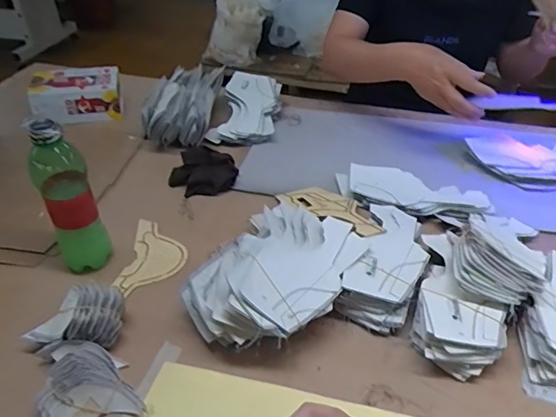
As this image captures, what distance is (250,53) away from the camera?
7.305 feet

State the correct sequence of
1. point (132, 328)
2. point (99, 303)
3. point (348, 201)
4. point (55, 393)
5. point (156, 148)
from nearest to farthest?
point (55, 393) < point (99, 303) < point (132, 328) < point (348, 201) < point (156, 148)

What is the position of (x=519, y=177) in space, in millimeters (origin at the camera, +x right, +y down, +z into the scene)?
(376, -48, 760)

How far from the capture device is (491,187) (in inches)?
31.07

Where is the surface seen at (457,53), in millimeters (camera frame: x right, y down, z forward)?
(365, -316, 999)

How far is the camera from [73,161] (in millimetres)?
604

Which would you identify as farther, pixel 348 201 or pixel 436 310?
pixel 348 201

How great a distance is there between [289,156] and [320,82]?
1.381 metres

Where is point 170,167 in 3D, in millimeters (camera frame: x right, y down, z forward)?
(-171, -66, 810)

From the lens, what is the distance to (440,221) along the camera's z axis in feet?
2.378

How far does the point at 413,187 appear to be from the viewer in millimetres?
765

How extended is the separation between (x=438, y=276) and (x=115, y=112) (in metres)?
0.650

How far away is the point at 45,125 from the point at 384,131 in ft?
1.851

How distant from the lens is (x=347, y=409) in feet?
1.579

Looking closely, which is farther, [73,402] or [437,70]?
[437,70]

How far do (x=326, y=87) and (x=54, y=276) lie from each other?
165.8cm

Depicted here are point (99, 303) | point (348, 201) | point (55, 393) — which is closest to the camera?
point (55, 393)

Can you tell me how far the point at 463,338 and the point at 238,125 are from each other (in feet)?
1.744

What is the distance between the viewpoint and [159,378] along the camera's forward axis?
0.540 metres

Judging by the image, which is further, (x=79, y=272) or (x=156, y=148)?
(x=156, y=148)

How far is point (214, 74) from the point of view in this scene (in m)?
0.940

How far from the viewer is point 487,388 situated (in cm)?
51.4

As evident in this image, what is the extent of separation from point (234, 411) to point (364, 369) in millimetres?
146
